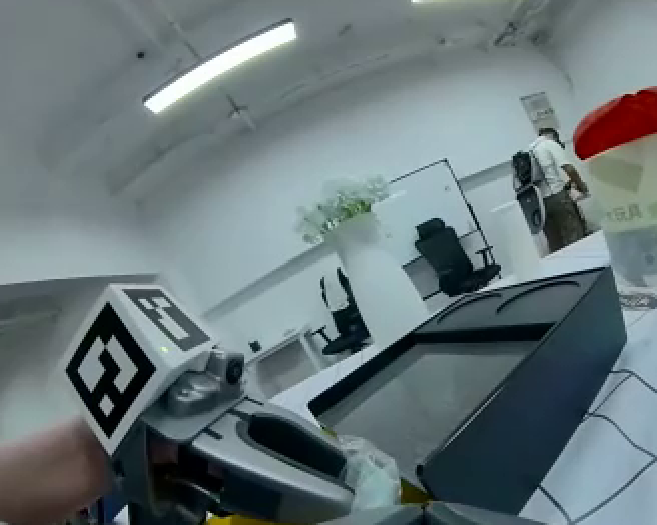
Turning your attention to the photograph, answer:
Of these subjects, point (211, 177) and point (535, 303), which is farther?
point (211, 177)

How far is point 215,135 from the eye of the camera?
374.8cm

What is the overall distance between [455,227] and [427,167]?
760 millimetres

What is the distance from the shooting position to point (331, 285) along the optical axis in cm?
361.2

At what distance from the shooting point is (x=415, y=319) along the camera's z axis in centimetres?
39.7

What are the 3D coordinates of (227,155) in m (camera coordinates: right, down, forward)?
(-1.224, -1.287, 3.851)

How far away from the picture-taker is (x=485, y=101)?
3475mm

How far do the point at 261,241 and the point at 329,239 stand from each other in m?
3.384

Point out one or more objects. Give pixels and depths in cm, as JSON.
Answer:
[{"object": "red lid", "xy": [631, 121], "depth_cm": 23.3}]

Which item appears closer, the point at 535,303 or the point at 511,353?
the point at 511,353

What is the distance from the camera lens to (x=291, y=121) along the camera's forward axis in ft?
12.358

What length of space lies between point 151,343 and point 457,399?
184 millimetres

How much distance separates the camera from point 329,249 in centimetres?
363.7

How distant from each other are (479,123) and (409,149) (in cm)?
96.2

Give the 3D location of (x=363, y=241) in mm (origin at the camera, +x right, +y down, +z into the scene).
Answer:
(46, -29, 419)

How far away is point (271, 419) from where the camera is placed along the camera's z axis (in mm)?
199

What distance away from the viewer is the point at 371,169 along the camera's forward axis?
3595 mm

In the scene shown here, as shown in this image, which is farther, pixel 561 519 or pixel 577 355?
pixel 577 355
